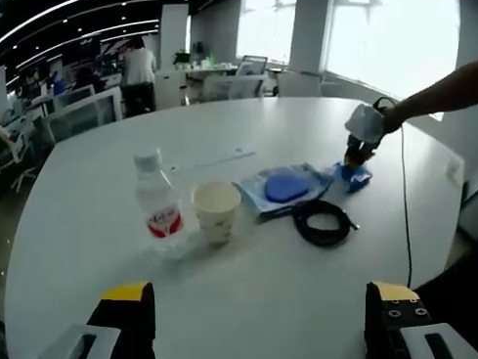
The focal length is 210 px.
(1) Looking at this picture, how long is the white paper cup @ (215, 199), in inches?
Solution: Approximately 3.9 in.
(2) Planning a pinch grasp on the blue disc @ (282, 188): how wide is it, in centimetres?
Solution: About 9.2 cm.
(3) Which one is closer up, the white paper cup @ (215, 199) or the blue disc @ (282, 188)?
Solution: Looks like the white paper cup.
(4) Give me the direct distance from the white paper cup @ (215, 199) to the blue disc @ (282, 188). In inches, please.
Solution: Just about 6.1 in.
